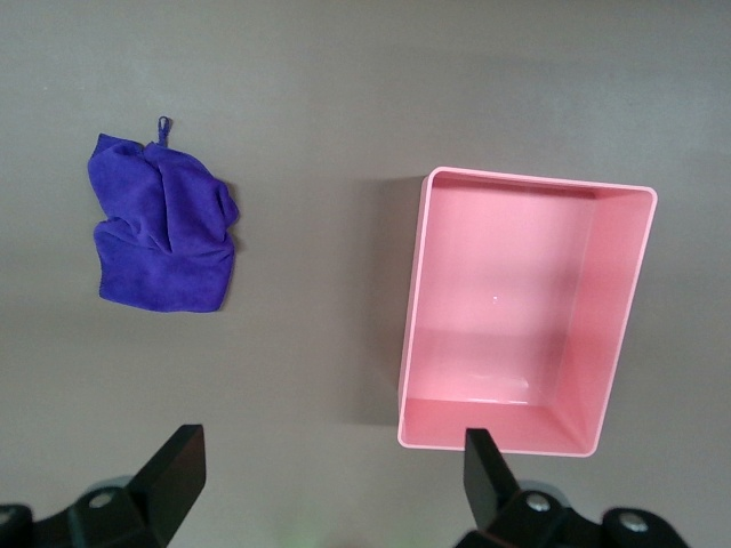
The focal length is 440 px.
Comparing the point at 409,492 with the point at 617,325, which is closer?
the point at 617,325

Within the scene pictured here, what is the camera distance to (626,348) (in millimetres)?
609

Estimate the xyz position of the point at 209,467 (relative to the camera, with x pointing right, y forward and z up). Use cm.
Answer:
(-23.1, 63.8, -27.9)

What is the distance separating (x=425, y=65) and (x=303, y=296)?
317 millimetres

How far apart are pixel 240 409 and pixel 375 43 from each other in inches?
19.79

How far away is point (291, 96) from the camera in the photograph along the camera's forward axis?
1.692 ft

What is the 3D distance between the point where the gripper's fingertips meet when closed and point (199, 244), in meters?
0.407

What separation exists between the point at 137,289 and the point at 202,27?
0.321 meters

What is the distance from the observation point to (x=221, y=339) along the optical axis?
0.590m

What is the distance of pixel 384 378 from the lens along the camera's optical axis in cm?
61.0

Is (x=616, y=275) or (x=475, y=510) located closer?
(x=475, y=510)

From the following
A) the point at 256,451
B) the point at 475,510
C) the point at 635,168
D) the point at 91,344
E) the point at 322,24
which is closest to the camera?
the point at 475,510

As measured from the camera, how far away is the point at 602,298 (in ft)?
1.735

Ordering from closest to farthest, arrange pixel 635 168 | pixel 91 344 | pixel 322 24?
pixel 322 24 → pixel 635 168 → pixel 91 344

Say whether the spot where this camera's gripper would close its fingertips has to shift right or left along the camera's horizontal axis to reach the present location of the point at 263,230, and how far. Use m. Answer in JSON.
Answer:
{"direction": "left", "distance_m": 0.121}

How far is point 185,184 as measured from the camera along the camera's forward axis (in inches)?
20.12

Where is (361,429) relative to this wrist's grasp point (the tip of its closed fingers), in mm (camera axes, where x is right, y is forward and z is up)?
(1, 466, -160)

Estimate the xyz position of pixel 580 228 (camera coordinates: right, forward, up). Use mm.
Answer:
(272, 563, 60)

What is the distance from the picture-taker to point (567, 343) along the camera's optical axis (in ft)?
1.969

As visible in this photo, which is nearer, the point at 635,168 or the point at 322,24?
the point at 322,24

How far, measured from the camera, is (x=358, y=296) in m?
0.579

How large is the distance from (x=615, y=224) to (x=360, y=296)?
0.318 meters

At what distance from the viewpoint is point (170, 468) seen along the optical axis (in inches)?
4.86

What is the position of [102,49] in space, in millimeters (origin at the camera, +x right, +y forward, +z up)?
(-302, 497, 257)

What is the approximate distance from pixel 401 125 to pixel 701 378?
1.816ft

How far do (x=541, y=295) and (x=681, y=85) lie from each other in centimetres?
29.8

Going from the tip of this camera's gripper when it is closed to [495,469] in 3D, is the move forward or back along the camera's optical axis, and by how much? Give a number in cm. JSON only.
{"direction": "back", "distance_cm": 4.5}
